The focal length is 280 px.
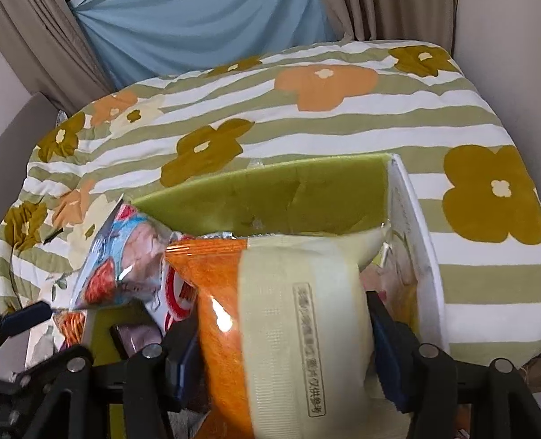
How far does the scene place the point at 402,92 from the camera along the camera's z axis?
0.630 meters

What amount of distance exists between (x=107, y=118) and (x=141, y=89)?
0.670 ft

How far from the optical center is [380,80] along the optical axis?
0.661m

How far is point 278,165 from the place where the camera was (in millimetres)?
204

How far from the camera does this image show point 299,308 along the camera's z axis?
0.085 meters

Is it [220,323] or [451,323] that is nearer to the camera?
[220,323]

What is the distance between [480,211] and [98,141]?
1.317 metres

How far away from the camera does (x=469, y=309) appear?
1.167 ft

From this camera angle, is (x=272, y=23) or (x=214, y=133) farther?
(x=272, y=23)

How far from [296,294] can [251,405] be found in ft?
0.135

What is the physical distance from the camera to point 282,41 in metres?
1.145

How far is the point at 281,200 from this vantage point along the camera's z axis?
0.229 meters

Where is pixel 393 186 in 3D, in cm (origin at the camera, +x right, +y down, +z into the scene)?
(8.6, -2.4, 17.9)

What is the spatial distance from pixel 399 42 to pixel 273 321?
1.166 metres

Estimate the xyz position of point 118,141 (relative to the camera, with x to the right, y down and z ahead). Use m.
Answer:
(-0.580, -0.297, 0.905)

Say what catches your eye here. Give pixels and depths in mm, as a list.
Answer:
- orange packet [243, 351]: 80 mm
- blue curtain [207, 3]: 980 mm
- box [417, 244]: 144 mm

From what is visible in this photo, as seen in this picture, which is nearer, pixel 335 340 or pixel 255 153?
pixel 335 340

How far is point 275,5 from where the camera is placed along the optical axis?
3.231 ft
